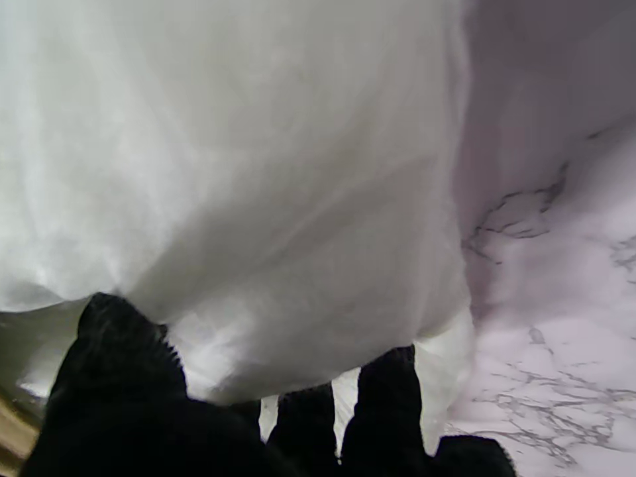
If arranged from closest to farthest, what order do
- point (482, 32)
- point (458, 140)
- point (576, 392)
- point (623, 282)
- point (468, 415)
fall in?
point (482, 32), point (458, 140), point (623, 282), point (576, 392), point (468, 415)

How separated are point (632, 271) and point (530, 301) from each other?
3.8cm

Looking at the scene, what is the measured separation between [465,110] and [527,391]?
188mm

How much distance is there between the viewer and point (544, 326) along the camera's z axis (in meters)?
0.175

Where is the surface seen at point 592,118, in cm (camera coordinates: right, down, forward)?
(7.8, -3.4, 10.7)

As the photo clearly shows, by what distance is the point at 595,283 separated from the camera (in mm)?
148

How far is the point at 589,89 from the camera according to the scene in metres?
0.102

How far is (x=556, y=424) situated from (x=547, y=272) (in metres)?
0.155

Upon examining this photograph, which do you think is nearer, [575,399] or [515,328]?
[515,328]

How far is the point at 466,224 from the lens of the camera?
0.144m

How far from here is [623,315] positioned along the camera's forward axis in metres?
0.156

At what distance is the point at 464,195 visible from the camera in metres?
0.135

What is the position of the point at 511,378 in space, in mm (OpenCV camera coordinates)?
(115, 83, 215)

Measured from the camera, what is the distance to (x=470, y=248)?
153 millimetres

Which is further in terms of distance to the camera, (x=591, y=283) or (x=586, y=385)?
(x=586, y=385)

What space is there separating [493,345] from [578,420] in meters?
0.097

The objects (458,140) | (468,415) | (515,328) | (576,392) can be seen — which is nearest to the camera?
(458,140)

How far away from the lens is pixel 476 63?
10.4cm

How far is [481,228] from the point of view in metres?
0.144

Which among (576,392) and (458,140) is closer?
(458,140)

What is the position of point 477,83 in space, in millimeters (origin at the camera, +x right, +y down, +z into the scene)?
(46, -45, 108)

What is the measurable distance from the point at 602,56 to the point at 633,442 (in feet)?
0.838

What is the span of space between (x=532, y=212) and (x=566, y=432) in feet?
0.661
